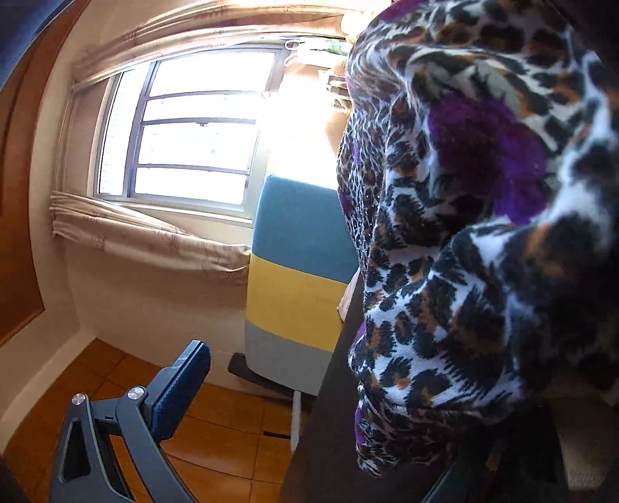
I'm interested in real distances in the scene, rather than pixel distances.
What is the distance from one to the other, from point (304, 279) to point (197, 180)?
35.52 inches

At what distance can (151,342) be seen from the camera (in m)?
1.538

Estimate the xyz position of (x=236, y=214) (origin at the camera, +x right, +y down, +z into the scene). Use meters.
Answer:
(-0.413, -0.317, 1.303)

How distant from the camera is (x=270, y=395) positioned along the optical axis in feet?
5.586

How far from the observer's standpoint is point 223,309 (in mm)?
1420

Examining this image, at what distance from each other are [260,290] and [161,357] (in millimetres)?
1252

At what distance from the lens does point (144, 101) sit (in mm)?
1003

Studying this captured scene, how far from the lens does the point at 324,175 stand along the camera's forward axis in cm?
117.0

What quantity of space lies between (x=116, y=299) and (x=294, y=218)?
157.7 centimetres

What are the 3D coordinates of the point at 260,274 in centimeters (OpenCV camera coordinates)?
(-22.4, 2.3, 110.3)

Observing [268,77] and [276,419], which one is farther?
[276,419]

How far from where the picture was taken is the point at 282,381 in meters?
1.349

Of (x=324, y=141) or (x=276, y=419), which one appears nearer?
(x=324, y=141)

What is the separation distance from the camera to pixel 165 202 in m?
1.289

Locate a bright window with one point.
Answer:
(193,127)

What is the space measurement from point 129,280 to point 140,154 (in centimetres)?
89.2

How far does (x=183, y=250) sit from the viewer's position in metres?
1.139
